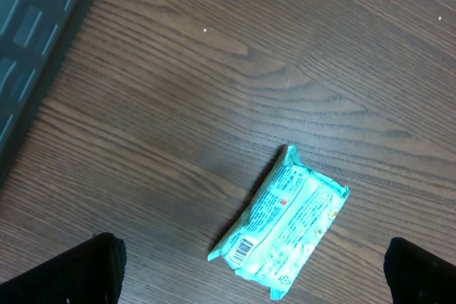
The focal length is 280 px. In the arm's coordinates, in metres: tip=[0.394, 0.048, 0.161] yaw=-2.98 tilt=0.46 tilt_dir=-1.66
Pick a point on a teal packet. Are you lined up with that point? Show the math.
Teal packet: pixel (265, 247)
Going straight down, the gripper lands at: (229, 186)
Gap right in the image ≈ 0.032 m
Gap up in the image ≈ -0.053 m
Image right, in the arm's axes = (cos(yaw), sin(yaw)) = (cos(-2.98), sin(-2.98)) = (-0.987, -0.161)
Image up, in the arm's axes = (-sin(yaw), cos(yaw)) = (0.161, -0.987)
Move = gap right * image right + gap up * image up = 0.032 * (-0.987, -0.161) + (-0.053) * (0.161, -0.987) = (-0.040, 0.047) m
New position = tip + move = (0.394, 0.048) + (-0.040, 0.047) = (0.354, 0.095) m
Length of the move = sqrt((-0.040)^2 + 0.047^2) = 0.062 m
Lined up (within 0.02 m)? 0.062 >= 0.02, so no
